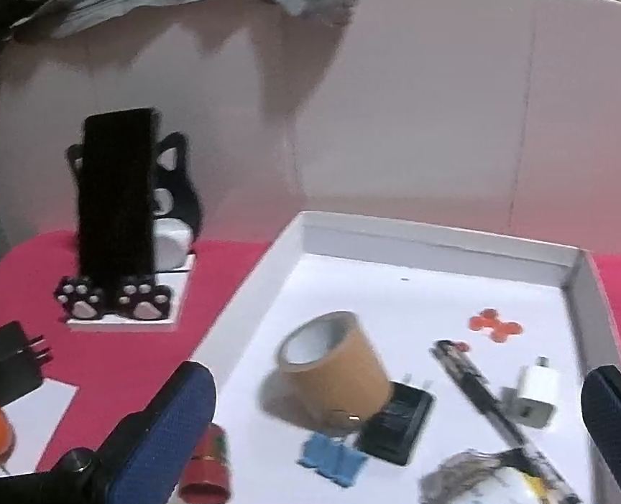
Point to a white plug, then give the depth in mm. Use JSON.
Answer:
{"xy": [537, 390], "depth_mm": 224}

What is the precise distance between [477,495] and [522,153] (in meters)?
0.287

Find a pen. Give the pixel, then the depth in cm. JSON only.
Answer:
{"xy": [492, 412], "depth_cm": 24.1}

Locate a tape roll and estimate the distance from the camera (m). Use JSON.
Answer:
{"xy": [336, 365], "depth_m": 0.221}

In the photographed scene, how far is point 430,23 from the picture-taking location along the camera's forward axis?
30.3 cm

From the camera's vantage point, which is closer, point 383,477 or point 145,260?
point 383,477

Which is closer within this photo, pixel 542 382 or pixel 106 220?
pixel 542 382

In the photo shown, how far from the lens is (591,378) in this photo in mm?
91

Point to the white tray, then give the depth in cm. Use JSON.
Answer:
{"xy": [583, 276], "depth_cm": 30.8}

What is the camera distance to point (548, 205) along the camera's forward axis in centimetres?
36.2

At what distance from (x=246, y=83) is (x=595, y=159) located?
0.313 m

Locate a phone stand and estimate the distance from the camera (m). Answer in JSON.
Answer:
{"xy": [131, 297], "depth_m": 0.317}

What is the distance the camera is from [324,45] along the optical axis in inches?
12.86

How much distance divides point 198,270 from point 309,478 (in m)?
0.226

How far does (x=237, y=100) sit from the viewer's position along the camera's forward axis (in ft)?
1.185

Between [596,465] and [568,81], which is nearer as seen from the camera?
[596,465]

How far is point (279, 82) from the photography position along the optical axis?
1.140 feet

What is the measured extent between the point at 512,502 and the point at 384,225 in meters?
0.256

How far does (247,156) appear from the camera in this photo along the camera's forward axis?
386 mm

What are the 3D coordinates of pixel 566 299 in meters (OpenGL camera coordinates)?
(0.212, -0.040, -0.325)

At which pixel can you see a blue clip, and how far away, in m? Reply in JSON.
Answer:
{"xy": [332, 459], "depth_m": 0.225}

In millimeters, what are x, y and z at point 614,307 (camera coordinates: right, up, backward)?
(254, -49, -309)

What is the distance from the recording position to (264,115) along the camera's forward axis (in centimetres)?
36.4
